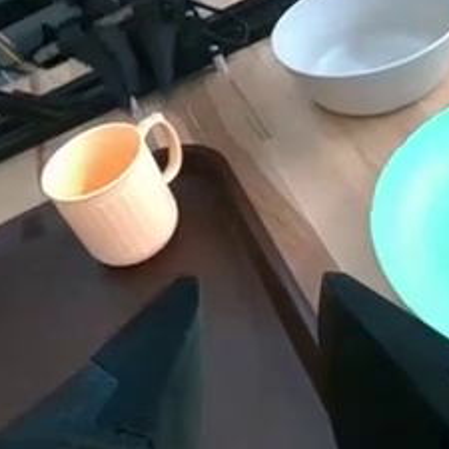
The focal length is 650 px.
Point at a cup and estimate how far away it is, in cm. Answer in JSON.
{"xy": [110, 208], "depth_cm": 48.5}
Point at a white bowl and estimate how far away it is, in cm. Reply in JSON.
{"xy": [368, 30], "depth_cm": 63.9}
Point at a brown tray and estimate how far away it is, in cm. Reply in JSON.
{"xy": [8, 308], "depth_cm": 55.1}
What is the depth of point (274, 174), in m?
0.56
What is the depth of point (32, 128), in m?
0.74
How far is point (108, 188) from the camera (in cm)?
47.0
